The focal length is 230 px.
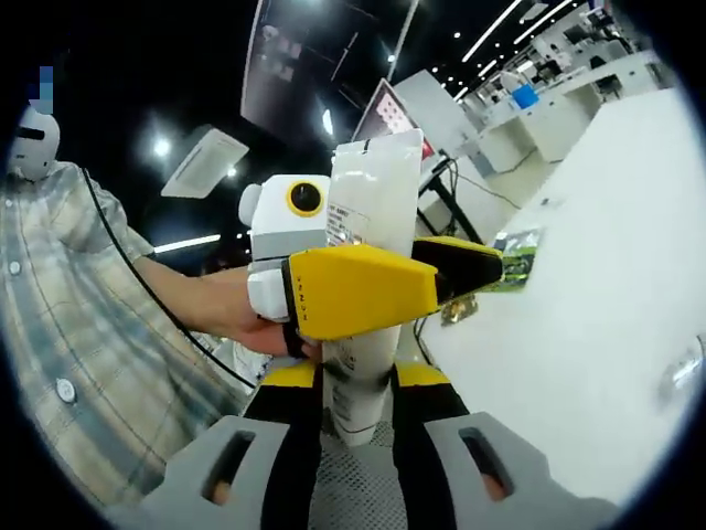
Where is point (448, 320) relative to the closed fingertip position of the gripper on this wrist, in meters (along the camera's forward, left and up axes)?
(0.200, -0.130, -0.036)

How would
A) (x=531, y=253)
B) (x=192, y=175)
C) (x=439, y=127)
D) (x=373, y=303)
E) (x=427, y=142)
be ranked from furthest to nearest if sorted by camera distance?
(x=439, y=127)
(x=192, y=175)
(x=427, y=142)
(x=531, y=253)
(x=373, y=303)

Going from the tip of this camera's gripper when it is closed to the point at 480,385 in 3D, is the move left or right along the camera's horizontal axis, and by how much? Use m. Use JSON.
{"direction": "right", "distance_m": 0.118}

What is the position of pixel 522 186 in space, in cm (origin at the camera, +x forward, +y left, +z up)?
(212.5, -195.8, 87.7)

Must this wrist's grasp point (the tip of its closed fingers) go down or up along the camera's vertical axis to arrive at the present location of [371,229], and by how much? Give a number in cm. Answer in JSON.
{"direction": "up", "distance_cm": 6.7}

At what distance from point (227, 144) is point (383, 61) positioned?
9.727ft

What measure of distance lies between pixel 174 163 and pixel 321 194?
2614mm

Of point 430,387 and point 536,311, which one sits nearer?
point 430,387

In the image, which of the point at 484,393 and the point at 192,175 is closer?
the point at 484,393

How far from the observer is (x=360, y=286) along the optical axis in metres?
0.07

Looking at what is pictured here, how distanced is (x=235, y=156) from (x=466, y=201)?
2614 millimetres

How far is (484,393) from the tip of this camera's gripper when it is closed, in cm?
15.1

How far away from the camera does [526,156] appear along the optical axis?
2.66 meters

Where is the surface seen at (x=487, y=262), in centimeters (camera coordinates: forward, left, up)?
(8.2, -5.2, -0.1)

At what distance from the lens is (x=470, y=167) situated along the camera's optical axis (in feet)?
5.59

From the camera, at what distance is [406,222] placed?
0.248ft

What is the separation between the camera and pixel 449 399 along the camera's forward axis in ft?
0.23

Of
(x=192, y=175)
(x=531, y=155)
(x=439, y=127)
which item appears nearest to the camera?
(x=192, y=175)

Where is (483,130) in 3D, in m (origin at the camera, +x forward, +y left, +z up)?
(2.728, -1.931, 1.955)

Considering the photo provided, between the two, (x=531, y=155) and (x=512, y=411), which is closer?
(x=512, y=411)

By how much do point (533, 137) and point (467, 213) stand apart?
5.198 feet

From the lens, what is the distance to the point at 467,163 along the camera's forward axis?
1.70 meters

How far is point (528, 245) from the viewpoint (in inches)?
12.03

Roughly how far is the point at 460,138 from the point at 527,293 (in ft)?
14.75

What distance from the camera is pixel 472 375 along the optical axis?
0.692 ft

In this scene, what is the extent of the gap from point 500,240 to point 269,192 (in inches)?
16.49

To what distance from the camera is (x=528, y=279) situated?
0.834 ft
